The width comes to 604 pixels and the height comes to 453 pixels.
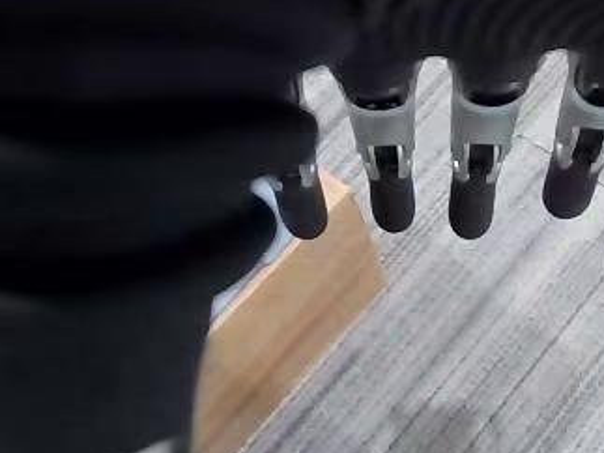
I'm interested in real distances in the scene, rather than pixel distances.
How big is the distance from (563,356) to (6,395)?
53.6cm

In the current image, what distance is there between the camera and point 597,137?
14.7cm

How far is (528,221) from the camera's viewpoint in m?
0.604

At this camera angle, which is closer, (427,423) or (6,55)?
(6,55)

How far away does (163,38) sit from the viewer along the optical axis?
7.3 centimetres

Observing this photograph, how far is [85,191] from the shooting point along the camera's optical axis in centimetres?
7.6

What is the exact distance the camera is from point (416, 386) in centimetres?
55.8

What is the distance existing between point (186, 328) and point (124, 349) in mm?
11

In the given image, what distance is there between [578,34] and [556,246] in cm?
53.9

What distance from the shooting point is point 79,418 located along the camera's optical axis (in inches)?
3.88

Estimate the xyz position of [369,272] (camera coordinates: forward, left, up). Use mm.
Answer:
(571, -66, -45)

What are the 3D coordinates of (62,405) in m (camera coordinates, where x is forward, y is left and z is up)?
(0.099, 0.038, -0.029)

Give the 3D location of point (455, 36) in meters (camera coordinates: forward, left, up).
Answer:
(0.095, -0.024, 0.030)

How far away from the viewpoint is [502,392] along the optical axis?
535mm

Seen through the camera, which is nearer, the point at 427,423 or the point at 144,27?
the point at 144,27

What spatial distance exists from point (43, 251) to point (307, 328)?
452mm

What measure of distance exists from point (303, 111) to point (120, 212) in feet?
0.089

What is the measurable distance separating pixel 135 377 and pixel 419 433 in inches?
19.60

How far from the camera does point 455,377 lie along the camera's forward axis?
0.552 m

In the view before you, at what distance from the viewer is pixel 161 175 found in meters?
0.076
